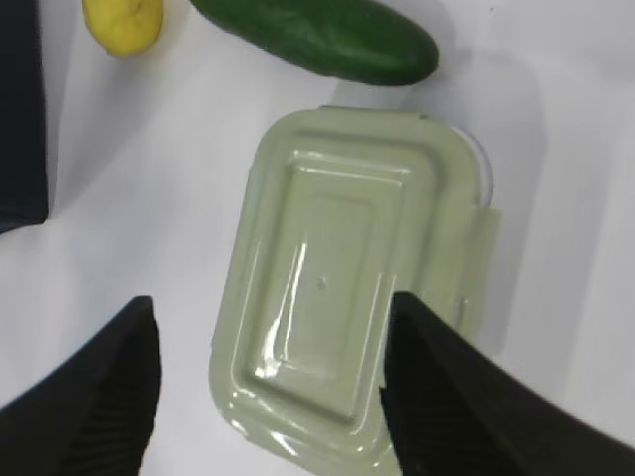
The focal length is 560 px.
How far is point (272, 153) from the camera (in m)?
0.245
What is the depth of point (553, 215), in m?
0.238
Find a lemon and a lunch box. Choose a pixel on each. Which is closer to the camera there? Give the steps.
Lemon: at (122, 5), depth ≈ 34.9 cm
Lunch box: at (355, 293), depth ≈ 21.7 cm
Depths: 21.7 < 34.9
Closer: lunch box
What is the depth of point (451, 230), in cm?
20.2
